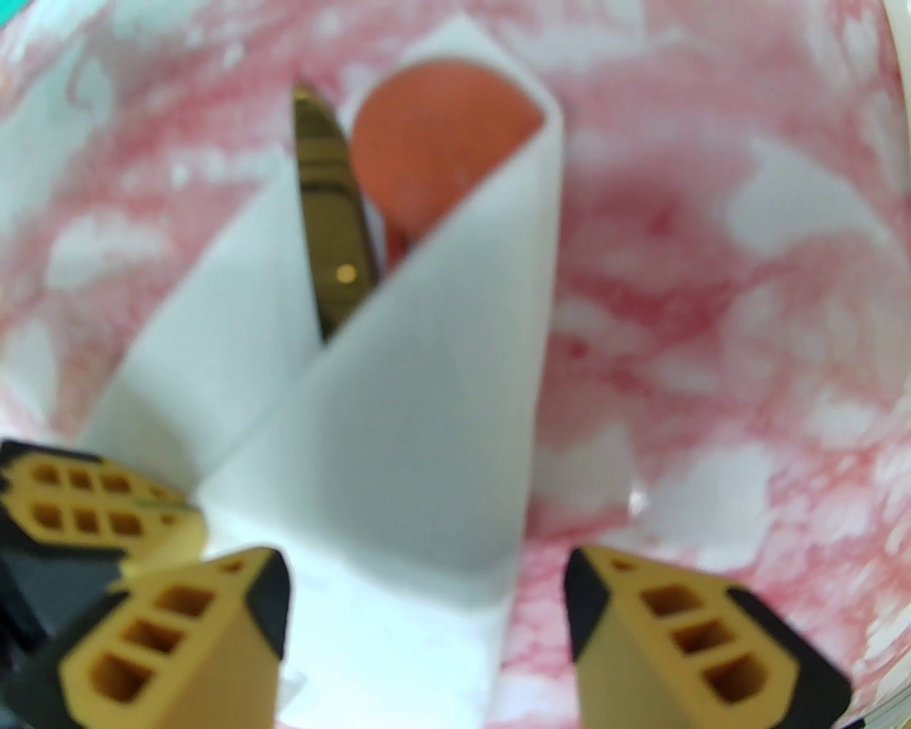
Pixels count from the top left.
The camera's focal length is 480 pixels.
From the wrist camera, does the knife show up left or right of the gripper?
left
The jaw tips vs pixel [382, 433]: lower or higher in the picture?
lower
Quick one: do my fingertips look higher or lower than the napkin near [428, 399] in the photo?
lower
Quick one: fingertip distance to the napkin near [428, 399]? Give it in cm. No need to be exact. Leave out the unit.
4
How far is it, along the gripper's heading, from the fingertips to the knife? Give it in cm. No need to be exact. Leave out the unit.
5
